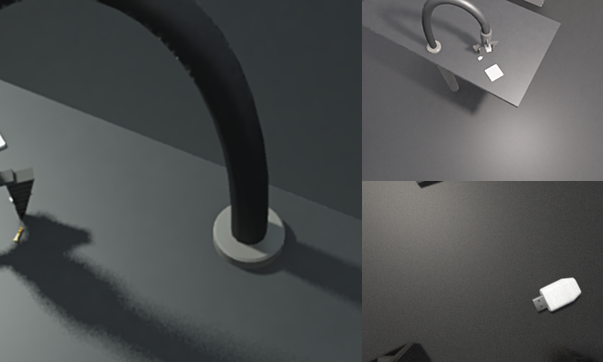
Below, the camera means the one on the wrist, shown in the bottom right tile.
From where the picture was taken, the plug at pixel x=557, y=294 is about 10 centimeters away.
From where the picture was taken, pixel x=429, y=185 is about 11 centimeters away.
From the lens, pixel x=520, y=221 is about 11 centimeters away.
